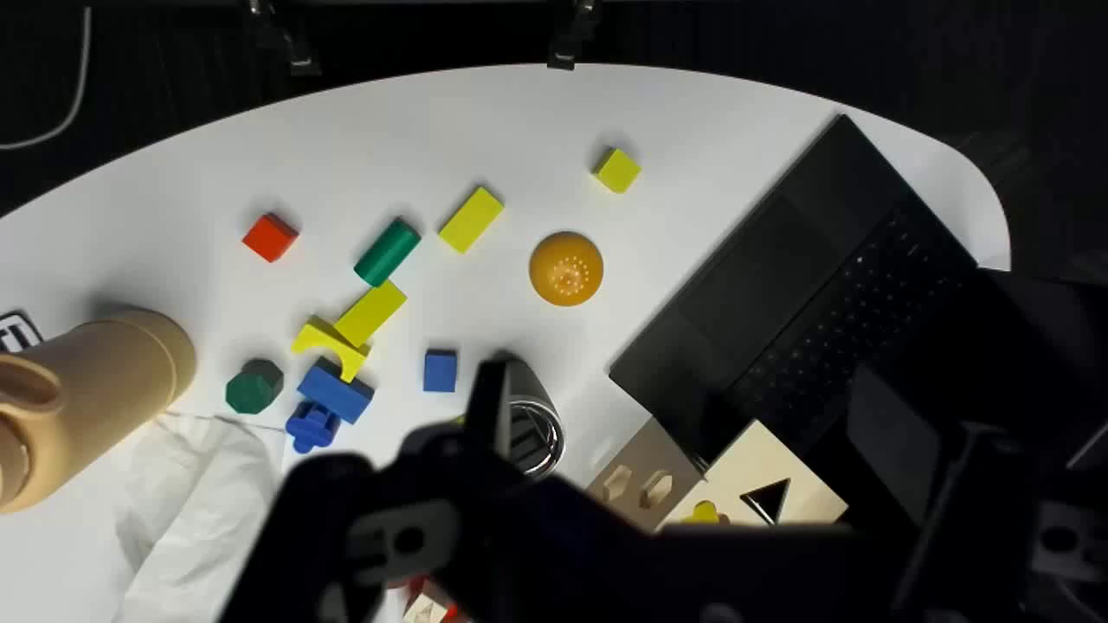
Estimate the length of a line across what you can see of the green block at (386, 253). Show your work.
Physical size ≈ 6.3 cm
Edges: (364, 279), (410, 226)
Size in pixels = √((410 − 364)² + (279 − 226)²) = 70 px
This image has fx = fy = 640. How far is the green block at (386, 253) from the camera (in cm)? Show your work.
Depth = focal length × physical size / size in pixels = 640 × 6.3 / 70 = 57.6 cm
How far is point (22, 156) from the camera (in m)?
1.256
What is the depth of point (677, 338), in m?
0.651
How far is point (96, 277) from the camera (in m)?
0.555
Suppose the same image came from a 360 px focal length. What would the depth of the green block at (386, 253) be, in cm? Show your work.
Depth = focal length × physical size / size in pixels = 360 × 6.3 / 70 = 32.4 cm
